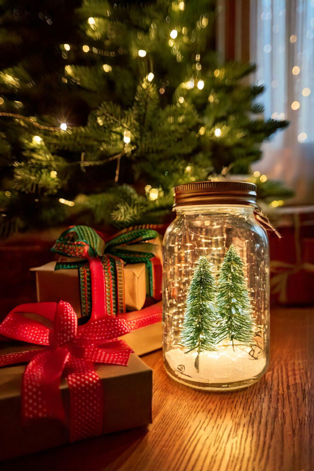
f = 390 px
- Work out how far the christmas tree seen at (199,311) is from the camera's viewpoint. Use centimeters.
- ~34.0 cm
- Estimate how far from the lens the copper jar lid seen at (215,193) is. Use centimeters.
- ~32.3 cm
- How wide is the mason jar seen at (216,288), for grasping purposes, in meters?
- ~0.096 m
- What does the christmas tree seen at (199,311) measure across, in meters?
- ~0.026 m
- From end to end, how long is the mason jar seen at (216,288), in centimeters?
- ~18.8 cm
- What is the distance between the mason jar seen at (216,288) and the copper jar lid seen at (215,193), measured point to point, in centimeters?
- ~8.3 cm
